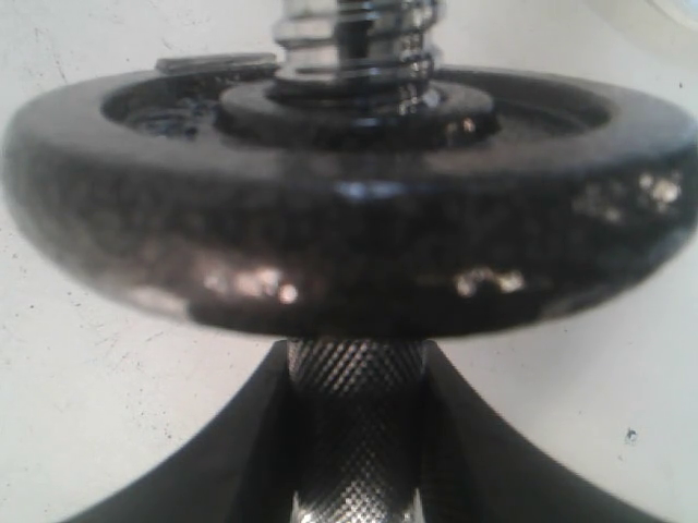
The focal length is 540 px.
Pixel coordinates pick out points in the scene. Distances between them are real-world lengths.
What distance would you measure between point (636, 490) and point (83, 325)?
0.687 ft

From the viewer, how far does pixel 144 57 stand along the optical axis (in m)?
0.16

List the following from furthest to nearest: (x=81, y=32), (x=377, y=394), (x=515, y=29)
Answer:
(x=515, y=29) > (x=81, y=32) > (x=377, y=394)

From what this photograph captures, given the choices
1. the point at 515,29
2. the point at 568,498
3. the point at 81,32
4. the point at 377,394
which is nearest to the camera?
the point at 568,498

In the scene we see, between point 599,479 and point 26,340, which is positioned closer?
point 26,340

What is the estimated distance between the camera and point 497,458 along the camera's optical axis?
2.87 inches

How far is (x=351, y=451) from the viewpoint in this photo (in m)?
0.09

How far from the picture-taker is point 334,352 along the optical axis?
83 mm

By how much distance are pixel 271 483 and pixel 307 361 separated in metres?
0.02

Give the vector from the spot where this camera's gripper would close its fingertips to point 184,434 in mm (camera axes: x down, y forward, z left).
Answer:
(31, 52, 53)

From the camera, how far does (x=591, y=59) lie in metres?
0.20

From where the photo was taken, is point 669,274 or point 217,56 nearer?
point 217,56

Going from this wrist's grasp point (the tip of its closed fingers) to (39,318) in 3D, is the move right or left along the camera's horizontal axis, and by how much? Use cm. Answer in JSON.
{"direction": "left", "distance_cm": 9.3}

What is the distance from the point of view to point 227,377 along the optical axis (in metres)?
0.17

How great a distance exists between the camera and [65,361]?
16.4 centimetres

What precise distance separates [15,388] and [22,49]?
100 mm

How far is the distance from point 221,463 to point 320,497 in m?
0.02

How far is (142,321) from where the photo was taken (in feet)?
0.55

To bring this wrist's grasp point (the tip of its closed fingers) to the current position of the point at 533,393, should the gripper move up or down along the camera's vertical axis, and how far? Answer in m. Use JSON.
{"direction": "down", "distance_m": 0.026}

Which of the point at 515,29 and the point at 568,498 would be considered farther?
the point at 515,29

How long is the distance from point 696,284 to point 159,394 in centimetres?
20.2

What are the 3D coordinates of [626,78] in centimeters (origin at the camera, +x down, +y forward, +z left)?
(-5.9, 20.2, -10.4)

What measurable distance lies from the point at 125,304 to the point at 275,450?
0.09m

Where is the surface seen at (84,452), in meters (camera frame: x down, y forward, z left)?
(0.066, 0.166, 0.080)

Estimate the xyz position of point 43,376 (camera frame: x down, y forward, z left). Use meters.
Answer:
(0.042, 0.163, 0.091)

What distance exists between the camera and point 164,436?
0.559 feet

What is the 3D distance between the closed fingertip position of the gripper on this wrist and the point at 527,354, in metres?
0.10
